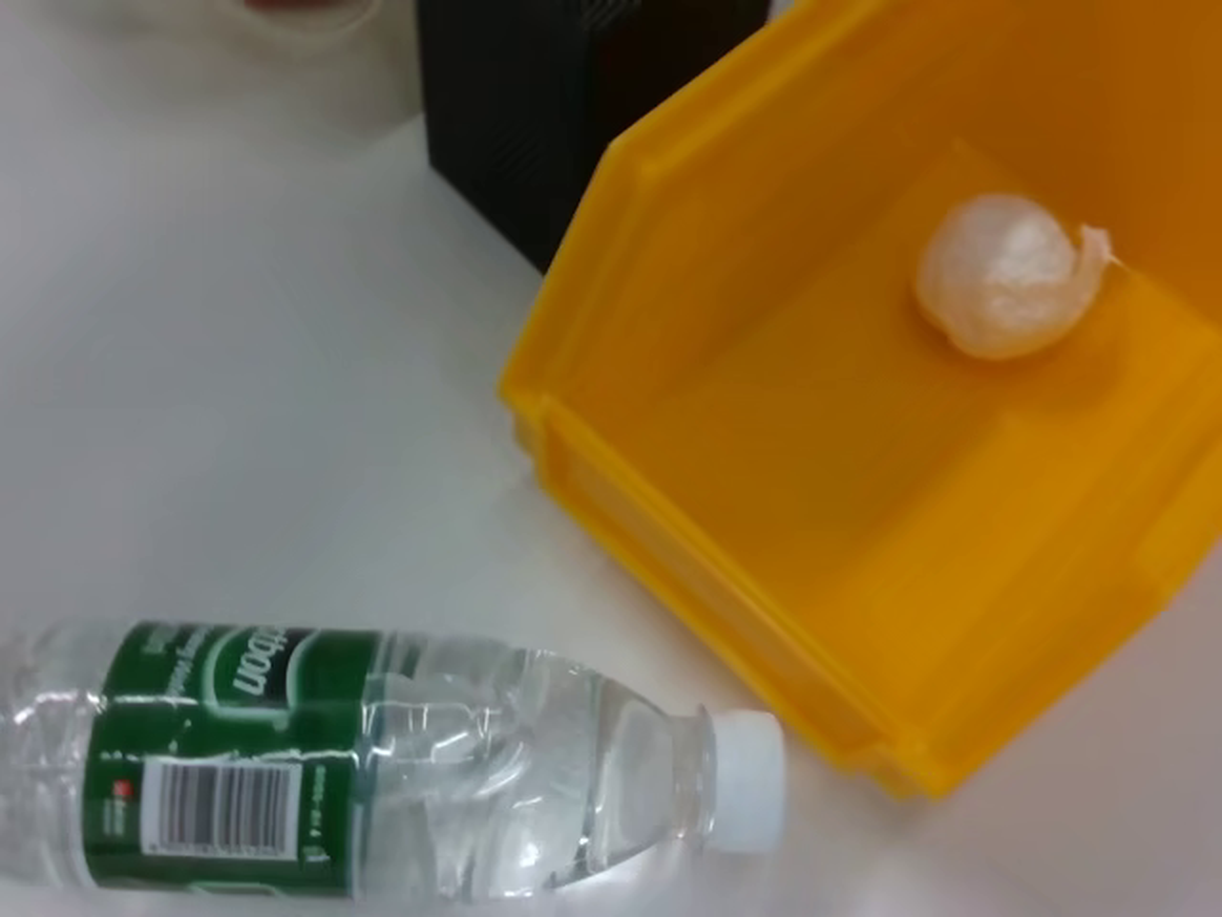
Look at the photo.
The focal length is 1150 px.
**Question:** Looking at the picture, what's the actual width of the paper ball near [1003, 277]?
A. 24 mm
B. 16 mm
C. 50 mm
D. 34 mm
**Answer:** C

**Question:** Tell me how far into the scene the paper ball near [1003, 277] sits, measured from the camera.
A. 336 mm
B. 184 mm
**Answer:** A

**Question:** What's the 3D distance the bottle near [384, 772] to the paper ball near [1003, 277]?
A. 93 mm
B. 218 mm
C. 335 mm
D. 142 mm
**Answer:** B

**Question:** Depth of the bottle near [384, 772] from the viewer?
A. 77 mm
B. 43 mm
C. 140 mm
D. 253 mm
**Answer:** D

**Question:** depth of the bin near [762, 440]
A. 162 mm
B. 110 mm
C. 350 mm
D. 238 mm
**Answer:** C

